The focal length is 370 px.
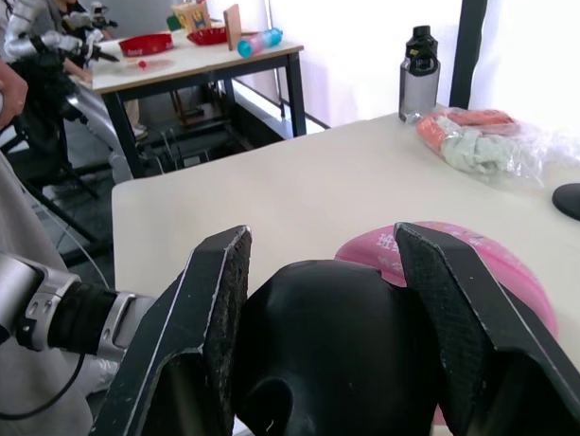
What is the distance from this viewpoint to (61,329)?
31.4cm

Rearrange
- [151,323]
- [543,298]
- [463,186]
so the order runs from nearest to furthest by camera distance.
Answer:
1. [151,323]
2. [543,298]
3. [463,186]

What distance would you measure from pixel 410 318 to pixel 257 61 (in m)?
1.501

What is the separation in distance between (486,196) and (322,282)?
608 millimetres

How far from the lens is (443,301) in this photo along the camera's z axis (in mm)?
70

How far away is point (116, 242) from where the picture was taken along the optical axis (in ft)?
2.038

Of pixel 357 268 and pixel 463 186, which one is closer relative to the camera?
pixel 357 268

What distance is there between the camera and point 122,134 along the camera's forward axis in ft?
4.451

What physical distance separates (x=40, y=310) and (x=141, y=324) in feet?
1.048

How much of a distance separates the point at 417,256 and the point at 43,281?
0.350 metres

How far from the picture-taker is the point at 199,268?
7.1 cm

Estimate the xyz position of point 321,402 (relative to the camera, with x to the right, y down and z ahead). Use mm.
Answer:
(5, 31, 62)

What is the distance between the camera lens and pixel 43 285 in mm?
323

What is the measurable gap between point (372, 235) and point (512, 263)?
0.115 m

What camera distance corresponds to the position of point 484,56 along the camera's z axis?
891 mm

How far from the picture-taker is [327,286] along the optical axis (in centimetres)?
7.7

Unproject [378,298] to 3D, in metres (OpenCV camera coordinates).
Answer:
(0.018, 0.016, 0.076)

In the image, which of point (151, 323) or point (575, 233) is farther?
point (575, 233)

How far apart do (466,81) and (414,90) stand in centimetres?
23.8

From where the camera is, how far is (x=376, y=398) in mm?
63

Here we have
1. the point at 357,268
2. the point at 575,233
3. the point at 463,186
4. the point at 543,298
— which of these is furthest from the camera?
the point at 463,186

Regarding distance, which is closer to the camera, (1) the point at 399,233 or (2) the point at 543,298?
(1) the point at 399,233

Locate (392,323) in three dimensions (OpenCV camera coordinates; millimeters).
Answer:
(20, 20, 72)
